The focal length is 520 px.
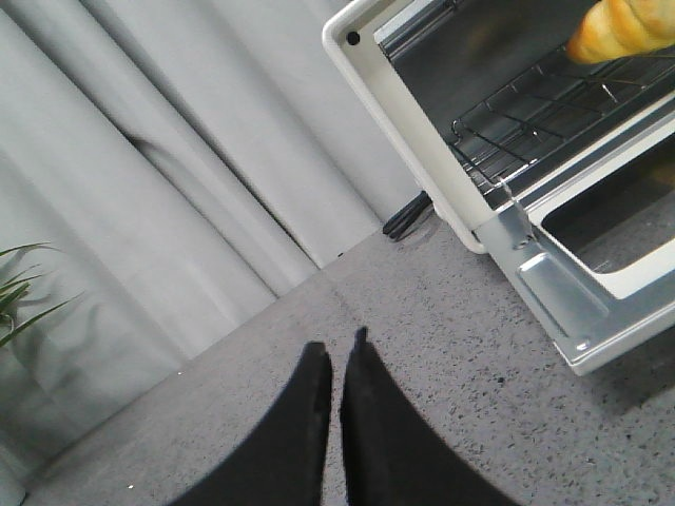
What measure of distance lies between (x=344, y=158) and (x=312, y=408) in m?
0.614

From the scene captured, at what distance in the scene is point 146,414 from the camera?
65.4cm

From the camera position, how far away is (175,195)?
2.237 feet

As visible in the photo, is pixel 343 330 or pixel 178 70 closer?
pixel 343 330

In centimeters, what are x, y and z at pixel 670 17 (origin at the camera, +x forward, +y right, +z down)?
(27.1, 17.2, -11.1)

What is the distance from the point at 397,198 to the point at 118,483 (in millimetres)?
451

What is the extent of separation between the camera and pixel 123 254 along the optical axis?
0.699m

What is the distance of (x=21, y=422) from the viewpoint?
773mm

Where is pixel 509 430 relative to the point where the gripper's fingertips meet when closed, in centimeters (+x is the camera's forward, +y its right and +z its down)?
(12.6, 8.0, 5.9)

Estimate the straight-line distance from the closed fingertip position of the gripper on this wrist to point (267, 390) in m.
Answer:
0.377

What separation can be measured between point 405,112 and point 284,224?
39.0cm

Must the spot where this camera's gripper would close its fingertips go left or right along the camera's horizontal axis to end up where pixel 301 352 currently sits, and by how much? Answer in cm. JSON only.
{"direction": "left", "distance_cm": 3.5}

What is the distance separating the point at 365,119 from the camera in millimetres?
663

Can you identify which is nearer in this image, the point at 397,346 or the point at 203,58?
the point at 397,346

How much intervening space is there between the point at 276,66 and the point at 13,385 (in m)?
0.588

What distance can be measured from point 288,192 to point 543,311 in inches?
18.59

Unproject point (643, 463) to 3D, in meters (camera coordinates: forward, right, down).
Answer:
(0.188, 0.110, 0.083)

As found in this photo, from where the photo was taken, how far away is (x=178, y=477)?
44.2 centimetres

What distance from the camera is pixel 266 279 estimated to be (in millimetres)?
716

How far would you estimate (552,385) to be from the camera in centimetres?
24.9

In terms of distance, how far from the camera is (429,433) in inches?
3.05

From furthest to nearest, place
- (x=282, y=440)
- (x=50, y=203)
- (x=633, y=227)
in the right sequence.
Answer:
1. (x=50, y=203)
2. (x=633, y=227)
3. (x=282, y=440)

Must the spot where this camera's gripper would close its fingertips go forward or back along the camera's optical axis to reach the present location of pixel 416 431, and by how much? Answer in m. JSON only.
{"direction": "back", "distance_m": 0.038}

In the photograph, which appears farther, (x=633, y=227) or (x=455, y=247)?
(x=455, y=247)

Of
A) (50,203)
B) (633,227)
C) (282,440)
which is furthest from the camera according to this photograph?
(50,203)

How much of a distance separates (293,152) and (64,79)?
0.290 m

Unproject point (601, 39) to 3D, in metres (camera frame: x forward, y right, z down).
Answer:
(0.314, 0.158, -0.115)
